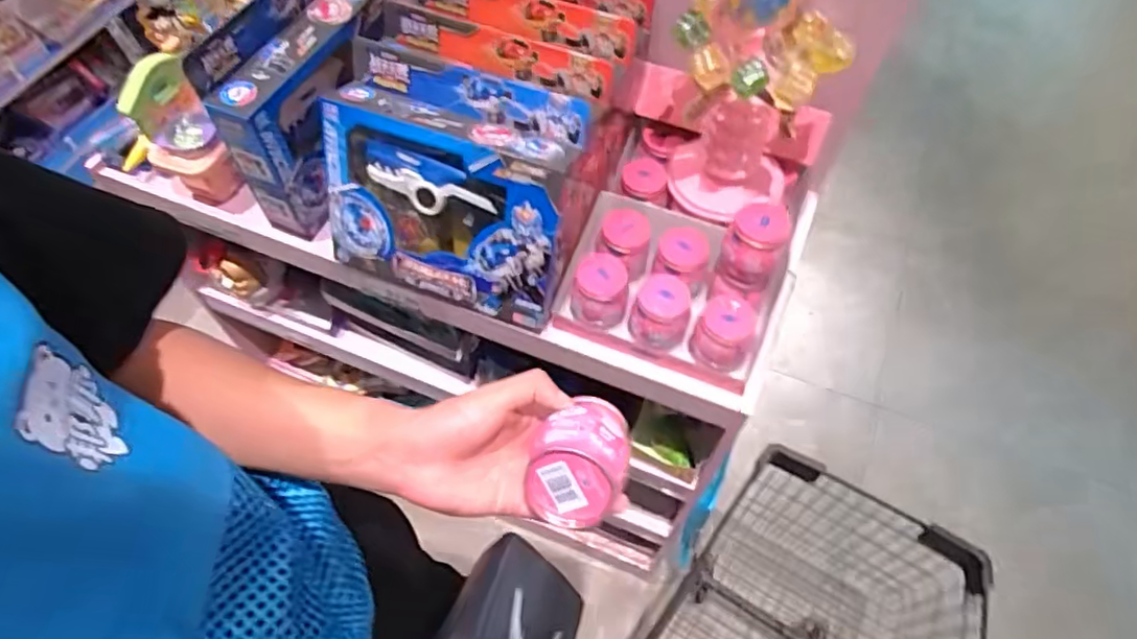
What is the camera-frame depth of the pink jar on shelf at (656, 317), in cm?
73.2
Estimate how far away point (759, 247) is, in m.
0.667
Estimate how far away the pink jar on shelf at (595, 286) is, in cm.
74.2
